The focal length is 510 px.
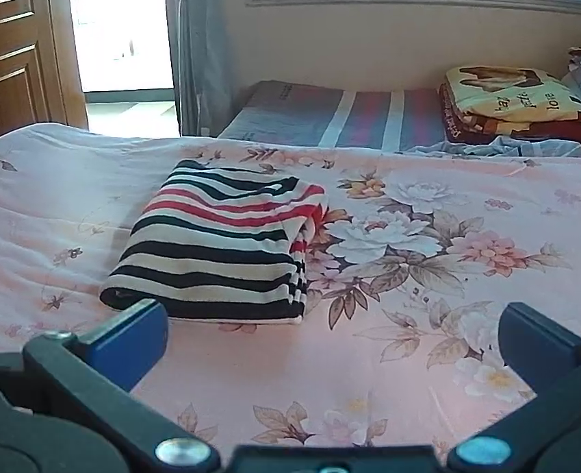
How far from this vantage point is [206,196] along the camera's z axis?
2.142ft

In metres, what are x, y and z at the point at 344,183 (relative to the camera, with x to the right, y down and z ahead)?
(0.080, -0.079, 0.754)

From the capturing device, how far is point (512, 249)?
57.8cm

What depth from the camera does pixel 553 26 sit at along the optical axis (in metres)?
1.841

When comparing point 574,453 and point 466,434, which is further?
point 466,434

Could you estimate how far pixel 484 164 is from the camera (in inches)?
30.15

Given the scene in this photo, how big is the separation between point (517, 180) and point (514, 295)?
0.281 metres

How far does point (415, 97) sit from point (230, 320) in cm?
168.8

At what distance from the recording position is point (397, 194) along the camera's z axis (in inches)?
28.14

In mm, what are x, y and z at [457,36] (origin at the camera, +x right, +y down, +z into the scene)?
(696, -835, 1953)

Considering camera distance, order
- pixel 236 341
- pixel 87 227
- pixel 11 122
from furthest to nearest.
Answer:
pixel 11 122, pixel 87 227, pixel 236 341

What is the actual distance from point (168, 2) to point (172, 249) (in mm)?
1916

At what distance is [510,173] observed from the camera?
73.8 centimetres

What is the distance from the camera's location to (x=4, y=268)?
602 millimetres

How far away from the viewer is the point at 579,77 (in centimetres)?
162.7

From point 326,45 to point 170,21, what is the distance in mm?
718

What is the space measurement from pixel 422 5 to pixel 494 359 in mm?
1877

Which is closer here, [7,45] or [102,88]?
[7,45]

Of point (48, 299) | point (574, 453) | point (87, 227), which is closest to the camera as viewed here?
point (574, 453)

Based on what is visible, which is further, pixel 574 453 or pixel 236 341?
pixel 236 341

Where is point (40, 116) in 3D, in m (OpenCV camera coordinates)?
(-1.330, -0.592, 2.410)

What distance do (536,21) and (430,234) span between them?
1.748 meters

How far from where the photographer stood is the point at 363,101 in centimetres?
196.9
